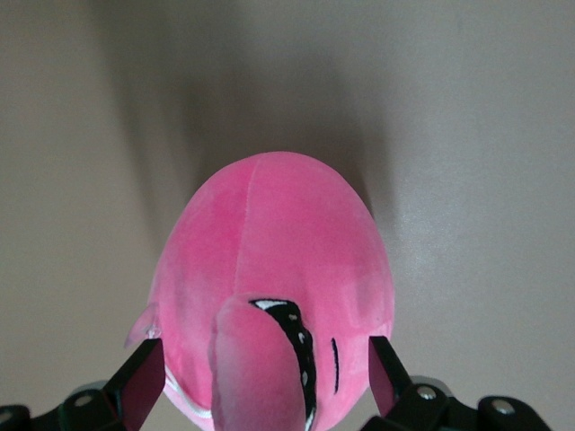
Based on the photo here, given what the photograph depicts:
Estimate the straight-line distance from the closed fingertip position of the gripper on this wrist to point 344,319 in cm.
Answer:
3.9

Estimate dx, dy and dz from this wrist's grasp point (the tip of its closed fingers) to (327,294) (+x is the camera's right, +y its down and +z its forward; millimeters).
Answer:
(29, -23, 2)

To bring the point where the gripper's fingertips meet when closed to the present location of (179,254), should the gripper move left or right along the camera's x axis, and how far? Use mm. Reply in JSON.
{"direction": "left", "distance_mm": 46}

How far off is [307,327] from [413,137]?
0.559ft

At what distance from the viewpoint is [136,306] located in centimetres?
34.2

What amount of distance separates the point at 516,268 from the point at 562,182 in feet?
0.222

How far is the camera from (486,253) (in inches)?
10.23

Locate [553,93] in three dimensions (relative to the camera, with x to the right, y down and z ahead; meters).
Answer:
(0.177, -0.083, 0.231)

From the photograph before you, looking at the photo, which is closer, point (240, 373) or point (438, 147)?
point (240, 373)

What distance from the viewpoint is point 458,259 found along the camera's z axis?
265 millimetres

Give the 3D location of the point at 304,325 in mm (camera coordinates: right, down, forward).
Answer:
(6, 43, 139)

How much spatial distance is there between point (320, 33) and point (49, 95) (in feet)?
0.835

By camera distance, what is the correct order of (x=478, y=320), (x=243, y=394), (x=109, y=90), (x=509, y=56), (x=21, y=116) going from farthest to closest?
(x=21, y=116)
(x=109, y=90)
(x=478, y=320)
(x=509, y=56)
(x=243, y=394)

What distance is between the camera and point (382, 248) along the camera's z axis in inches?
8.34

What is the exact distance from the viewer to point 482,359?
0.275m

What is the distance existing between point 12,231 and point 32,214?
36 millimetres

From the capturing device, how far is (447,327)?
0.277m

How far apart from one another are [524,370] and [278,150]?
260 mm

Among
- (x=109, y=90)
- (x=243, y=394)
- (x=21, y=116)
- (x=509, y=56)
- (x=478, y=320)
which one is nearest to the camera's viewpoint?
(x=243, y=394)

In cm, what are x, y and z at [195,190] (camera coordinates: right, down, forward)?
(-8.2, -2.3, 30.4)

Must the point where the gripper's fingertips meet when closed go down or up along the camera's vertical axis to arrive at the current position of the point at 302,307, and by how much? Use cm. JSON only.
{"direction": "up", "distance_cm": 1.9}

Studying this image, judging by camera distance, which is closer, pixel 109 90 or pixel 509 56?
pixel 509 56

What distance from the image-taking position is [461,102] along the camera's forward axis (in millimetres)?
245

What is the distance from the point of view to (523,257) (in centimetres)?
25.4

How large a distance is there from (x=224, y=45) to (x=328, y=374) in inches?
9.81

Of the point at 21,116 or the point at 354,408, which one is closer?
the point at 354,408

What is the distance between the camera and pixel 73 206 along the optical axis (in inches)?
13.26
